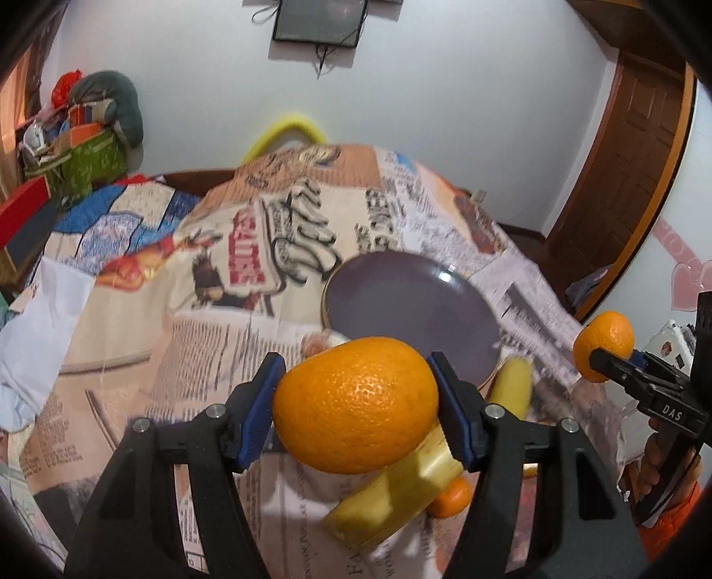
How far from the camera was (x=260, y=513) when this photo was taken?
0.386 ft

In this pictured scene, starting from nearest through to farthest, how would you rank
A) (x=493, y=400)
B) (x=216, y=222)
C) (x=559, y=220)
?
(x=493, y=400), (x=216, y=222), (x=559, y=220)

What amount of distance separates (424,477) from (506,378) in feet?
0.422

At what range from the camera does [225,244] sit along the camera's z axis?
0.296m

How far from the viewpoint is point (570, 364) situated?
29.5 cm

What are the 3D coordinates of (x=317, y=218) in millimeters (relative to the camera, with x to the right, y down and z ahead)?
(-63, -109, 421)

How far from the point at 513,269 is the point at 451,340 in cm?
24.9

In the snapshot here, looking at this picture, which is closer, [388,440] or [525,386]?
[388,440]

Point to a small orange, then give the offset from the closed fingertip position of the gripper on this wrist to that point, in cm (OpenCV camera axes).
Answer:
(453,496), offset (6.3, 10.2, 0.2)

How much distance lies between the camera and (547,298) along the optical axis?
392 mm

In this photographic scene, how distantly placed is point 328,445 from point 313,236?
1.106ft

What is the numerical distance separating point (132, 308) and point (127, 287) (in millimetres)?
33

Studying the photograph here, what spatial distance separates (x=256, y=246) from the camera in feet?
1.044

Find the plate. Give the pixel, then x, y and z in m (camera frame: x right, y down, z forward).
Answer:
(408, 307), at (0.056, 0.021, 0.296)

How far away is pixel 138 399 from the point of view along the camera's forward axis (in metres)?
0.160

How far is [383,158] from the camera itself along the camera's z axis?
0.617 metres

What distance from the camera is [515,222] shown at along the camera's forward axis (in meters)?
1.948

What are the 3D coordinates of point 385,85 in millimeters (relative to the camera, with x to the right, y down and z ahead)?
(146, -1039, 1126)

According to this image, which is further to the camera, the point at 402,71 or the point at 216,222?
the point at 402,71
